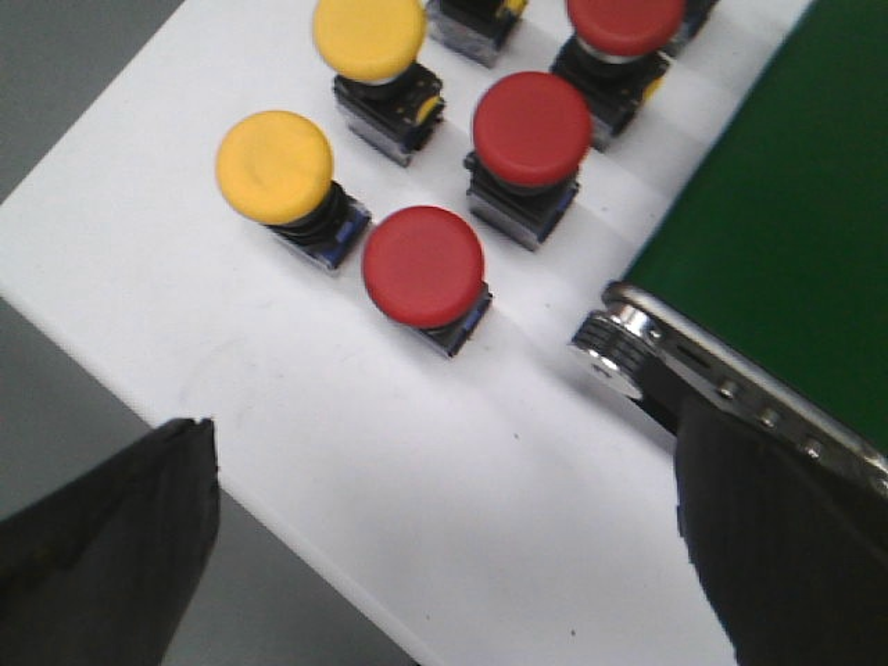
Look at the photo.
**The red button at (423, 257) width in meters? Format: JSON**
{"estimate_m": 0.04}

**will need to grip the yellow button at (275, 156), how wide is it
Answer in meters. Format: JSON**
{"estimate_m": 0.04}

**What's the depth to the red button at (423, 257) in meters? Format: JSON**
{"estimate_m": 0.21}

